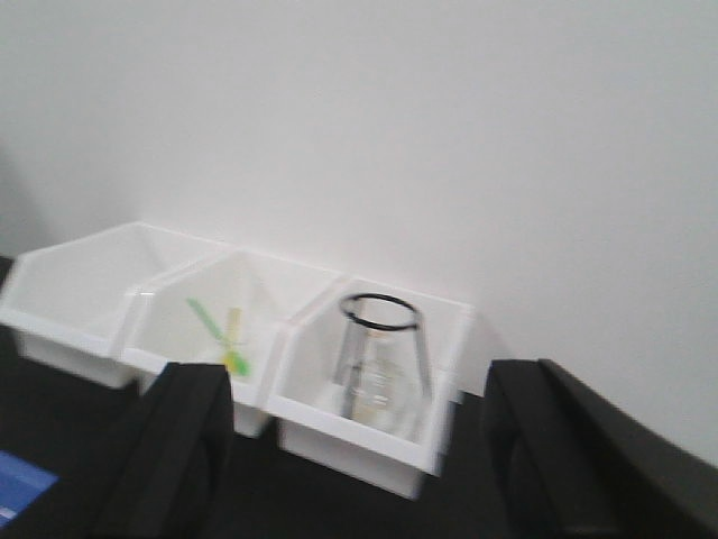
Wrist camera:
What's the range from the camera to the point at [463, 70]? [cm] Leave out the unit. -> 59.5
The point at [348, 40] is how far from the point at [201, 412]? [cm] Leave out the unit. -> 59.4
How far is the point at [286, 60] from the point at [438, 197]? [cm] Leave out the unit. -> 23.9
How far is the point at [286, 60] from where the picture was taken? [cm] Leave out the unit. -> 65.3
